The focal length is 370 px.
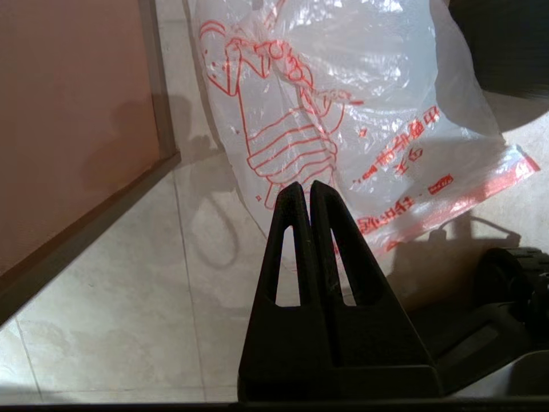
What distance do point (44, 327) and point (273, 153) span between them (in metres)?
0.527

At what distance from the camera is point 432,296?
2.040ft

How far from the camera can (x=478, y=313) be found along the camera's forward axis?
42.0 centimetres

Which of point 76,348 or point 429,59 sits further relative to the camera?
point 76,348

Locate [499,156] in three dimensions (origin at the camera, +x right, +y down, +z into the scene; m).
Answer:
(0.313, -0.069, 0.521)

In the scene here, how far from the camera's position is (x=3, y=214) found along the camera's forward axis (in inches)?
7.68

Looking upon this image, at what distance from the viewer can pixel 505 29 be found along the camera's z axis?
1.221 ft

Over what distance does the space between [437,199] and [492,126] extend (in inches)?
4.76

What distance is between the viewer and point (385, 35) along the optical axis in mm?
420

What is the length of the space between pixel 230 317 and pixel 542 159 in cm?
54.8

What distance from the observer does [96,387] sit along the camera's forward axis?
27.20 inches

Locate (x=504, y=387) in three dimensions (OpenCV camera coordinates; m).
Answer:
(0.225, 0.178, 0.361)

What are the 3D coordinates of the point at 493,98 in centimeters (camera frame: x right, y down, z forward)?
(30.2, -14.9, 51.9)

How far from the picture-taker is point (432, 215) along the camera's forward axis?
0.556 m

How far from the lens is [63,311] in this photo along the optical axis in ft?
2.087

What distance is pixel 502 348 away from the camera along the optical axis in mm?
369

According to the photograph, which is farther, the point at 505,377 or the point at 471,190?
the point at 471,190

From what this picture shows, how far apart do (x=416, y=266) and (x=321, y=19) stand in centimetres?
40.6

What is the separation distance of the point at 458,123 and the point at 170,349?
59.1 centimetres

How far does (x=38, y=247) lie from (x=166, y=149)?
315 millimetres
